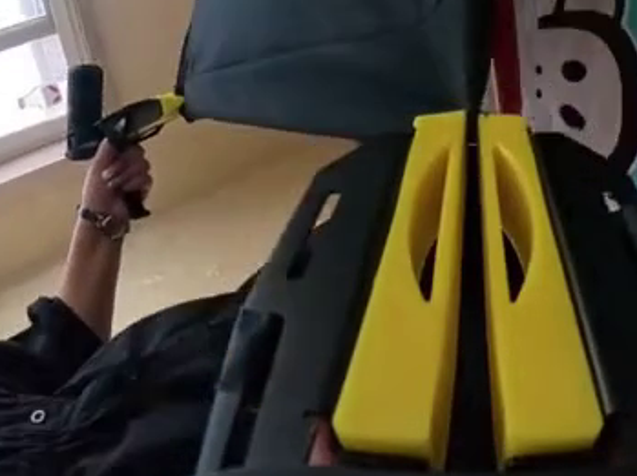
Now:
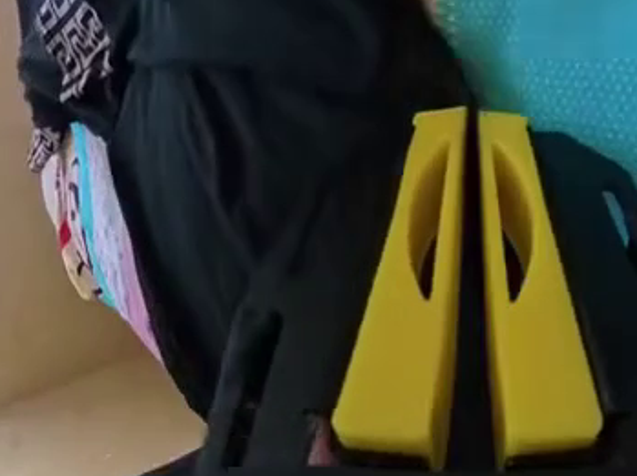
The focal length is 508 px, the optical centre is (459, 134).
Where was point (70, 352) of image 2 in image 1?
[220, 165]
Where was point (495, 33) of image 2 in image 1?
out of view
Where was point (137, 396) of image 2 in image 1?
[283, 197]
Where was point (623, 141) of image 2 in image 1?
out of view
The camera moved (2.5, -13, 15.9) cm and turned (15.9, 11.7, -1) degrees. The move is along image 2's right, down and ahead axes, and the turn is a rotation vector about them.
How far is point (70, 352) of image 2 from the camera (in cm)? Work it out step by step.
Same point in image 1: (220, 165)
Lens distortion: too large to triangulate
Estimated depth ≈ 106.1 cm
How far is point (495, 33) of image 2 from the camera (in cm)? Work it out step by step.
Same point in image 1: out of view, so can't triangulate
Estimated depth ≈ 16.1 cm
